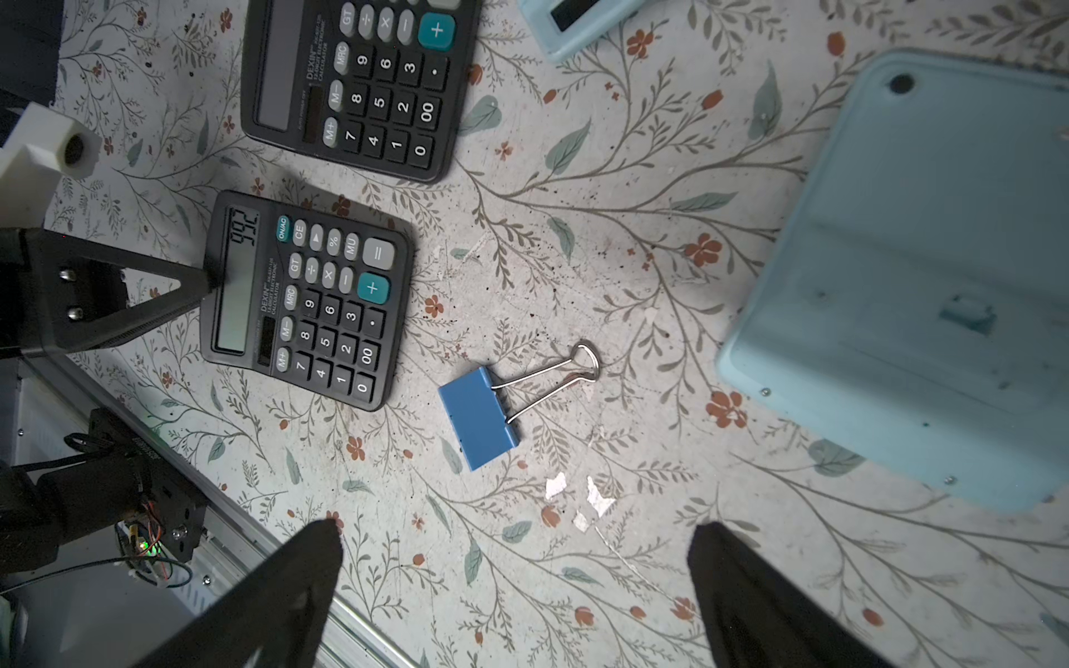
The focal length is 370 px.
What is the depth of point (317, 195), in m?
0.292
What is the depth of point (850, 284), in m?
0.146
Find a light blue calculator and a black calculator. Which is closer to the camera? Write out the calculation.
Light blue calculator: pixel (565, 24), depth ≈ 17.9 cm
Black calculator: pixel (302, 314), depth ≈ 27.4 cm
Comparison: 17.9 < 27.4
Closer: light blue calculator
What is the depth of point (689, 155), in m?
0.192
